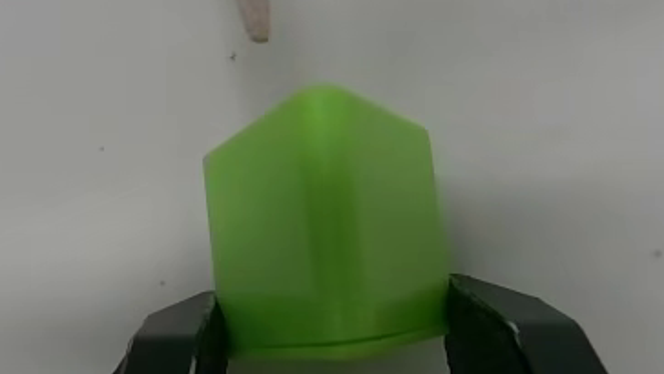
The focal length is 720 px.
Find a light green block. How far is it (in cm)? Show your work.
Location: (318, 225)
Opposite edges: (309, 89), (343, 358)
Span in pixels = sqrt((343 - 309)^2 + (358 - 89)^2) = 271 px
Real span: about 3.0 cm
Distance = focal length * real span / span in pixels = 720 * 3.0 / 271 = 8.0 cm
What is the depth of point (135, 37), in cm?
10.7
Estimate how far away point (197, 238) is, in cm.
10.4
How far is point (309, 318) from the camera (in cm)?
7.9
